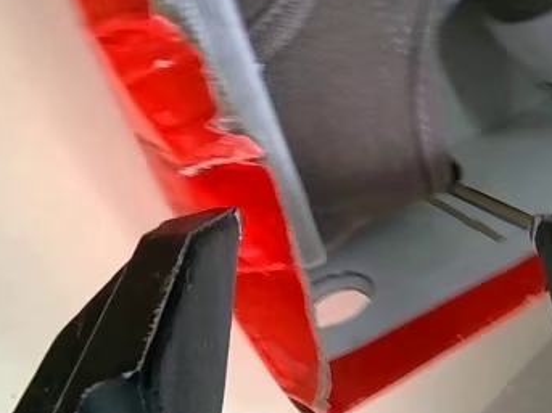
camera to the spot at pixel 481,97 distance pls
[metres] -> Around 0.201 m.
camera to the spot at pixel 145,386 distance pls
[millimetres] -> Around 64 mm.
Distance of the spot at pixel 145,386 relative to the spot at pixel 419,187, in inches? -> Around 4.3 in.
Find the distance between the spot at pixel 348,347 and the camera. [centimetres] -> Around 14.1 cm.
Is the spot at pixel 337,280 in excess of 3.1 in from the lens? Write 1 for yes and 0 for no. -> 1
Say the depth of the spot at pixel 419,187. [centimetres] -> Around 16.0 cm.
